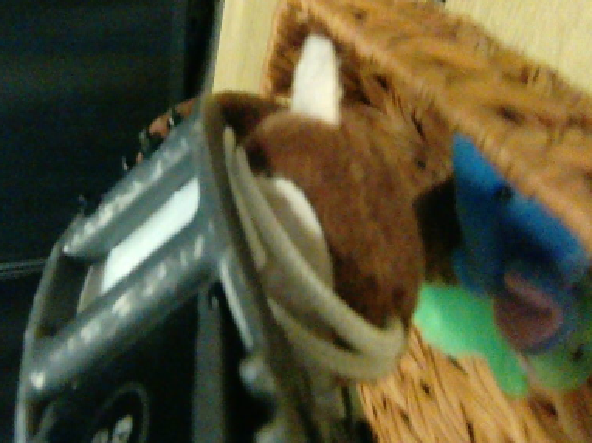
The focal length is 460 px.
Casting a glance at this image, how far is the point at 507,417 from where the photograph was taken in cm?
18.4

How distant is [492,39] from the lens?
188mm

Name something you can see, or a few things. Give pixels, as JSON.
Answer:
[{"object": "basket", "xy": [567, 151]}, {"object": "blue toy", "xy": [504, 245]}]

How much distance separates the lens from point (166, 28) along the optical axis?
47.4cm

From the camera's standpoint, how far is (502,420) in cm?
18.7

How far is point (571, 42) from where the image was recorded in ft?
0.529

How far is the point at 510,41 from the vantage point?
0.181 metres

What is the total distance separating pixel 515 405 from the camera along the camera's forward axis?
0.180 meters
